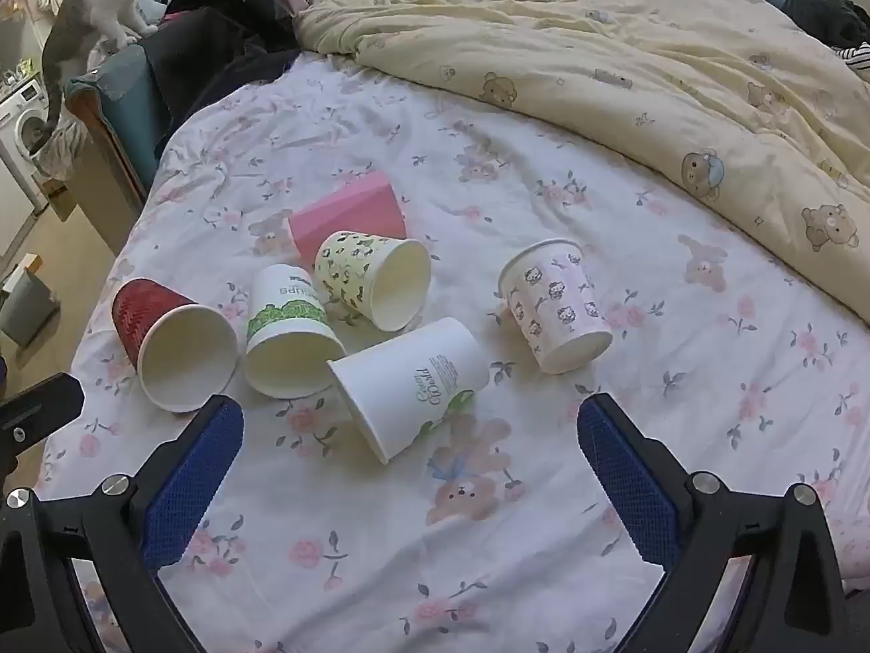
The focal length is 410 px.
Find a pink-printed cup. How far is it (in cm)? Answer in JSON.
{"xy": [545, 285], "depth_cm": 25.2}
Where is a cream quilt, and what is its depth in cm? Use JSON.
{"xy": [696, 78], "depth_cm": 42.1}
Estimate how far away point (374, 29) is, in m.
0.672
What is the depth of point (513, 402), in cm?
25.9
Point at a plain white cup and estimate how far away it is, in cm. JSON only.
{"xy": [398, 386], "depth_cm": 21.5}
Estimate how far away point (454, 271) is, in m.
0.347
